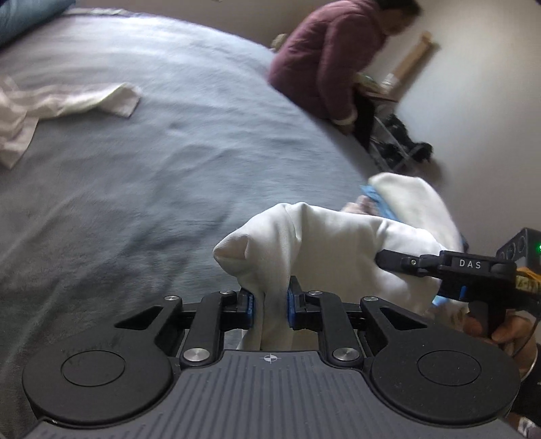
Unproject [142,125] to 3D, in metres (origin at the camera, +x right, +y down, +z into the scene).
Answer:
(-0.254, -0.193, 0.426)

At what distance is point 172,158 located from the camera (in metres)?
0.418

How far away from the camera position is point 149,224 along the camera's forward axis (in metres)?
0.323

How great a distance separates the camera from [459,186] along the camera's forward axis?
3.944 feet

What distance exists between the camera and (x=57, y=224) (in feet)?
0.802

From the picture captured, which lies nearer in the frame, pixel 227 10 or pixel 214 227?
pixel 214 227

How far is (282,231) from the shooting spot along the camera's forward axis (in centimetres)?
14.3

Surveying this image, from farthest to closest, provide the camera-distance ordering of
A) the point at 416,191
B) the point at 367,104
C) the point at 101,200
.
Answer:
the point at 367,104
the point at 416,191
the point at 101,200

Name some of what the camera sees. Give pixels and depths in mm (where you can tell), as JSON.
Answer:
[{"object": "grey bed", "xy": [142, 176], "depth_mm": 363}, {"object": "white garment", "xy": [325, 243]}]

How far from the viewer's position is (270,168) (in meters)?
0.537

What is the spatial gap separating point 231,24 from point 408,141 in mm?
1521

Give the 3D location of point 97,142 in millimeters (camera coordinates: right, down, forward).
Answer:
(-304, -140, 348)

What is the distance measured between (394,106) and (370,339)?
1.767m

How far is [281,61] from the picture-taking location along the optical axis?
2.570ft

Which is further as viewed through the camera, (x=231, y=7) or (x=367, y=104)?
(x=231, y=7)

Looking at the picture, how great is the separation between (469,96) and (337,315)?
5.539ft

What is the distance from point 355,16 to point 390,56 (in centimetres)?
105.7

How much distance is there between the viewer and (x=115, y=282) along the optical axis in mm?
256
